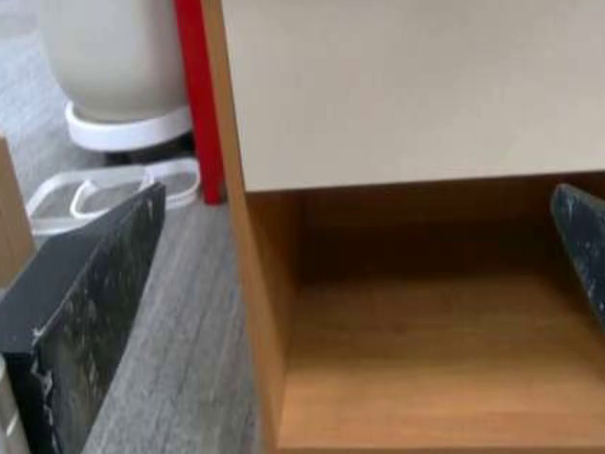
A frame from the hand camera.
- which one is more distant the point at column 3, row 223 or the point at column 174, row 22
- the point at column 174, row 22
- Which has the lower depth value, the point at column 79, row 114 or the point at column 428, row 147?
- the point at column 428, row 147
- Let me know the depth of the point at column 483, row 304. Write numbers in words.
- fifty-five centimetres
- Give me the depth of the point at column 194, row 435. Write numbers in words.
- fifty-five centimetres
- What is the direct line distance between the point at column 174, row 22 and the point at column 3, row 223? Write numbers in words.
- forty-one centimetres
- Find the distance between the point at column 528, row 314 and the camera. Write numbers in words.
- fifty-three centimetres
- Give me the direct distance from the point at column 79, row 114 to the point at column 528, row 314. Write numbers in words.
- ninety-two centimetres
